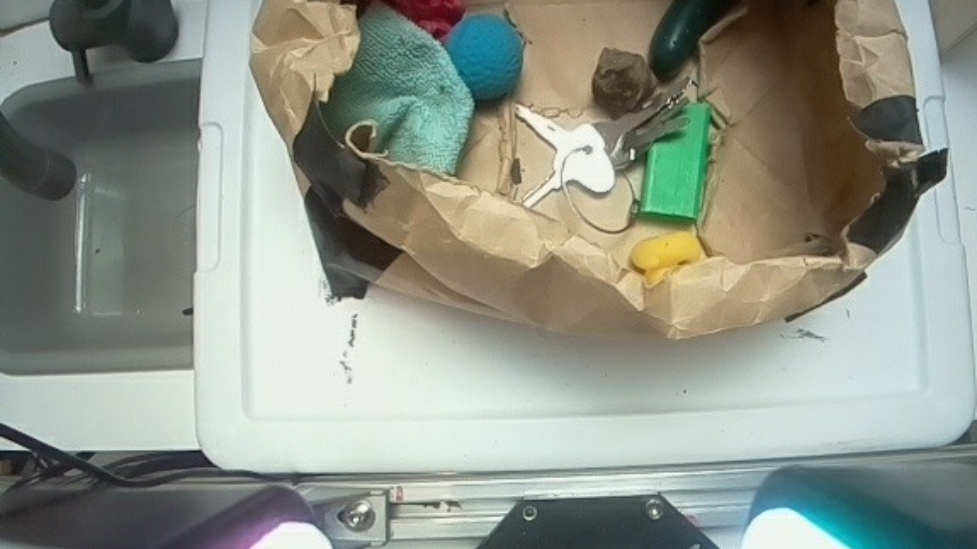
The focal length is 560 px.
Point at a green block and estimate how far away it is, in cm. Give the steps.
Pixel: (677, 164)
Opposite edges: (668, 220), (683, 105)
Apparent size = √((683 − 668)² + (220 − 105)²) = 116 px
Physical size ≈ 6.1 cm
Distance from the camera = focal length × physical size / apparent size = 560 × 6.1 / 116 = 29.4 cm
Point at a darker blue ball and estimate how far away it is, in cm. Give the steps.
Pixel: (486, 55)
Opposite edges: (464, 17), (513, 90)
Apparent size = √((513 − 464)² + (90 − 17)²) = 88 px
Physical size ≈ 4.2 cm
Distance from the camera = focal length × physical size / apparent size = 560 × 4.2 / 88 = 26.7 cm
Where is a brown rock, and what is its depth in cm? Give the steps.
Pixel: (622, 77)
Opposite edges: (612, 117), (633, 53)
Apparent size = √((633 − 612)² + (117 − 53)²) = 67 px
Physical size ≈ 3.4 cm
Distance from the camera = focal length × physical size / apparent size = 560 × 3.4 / 67 = 28.4 cm
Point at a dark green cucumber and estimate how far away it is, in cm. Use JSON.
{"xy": [694, 12], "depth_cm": 28.1}
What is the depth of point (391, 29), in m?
0.252
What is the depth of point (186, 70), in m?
0.312
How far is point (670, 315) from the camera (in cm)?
18.8
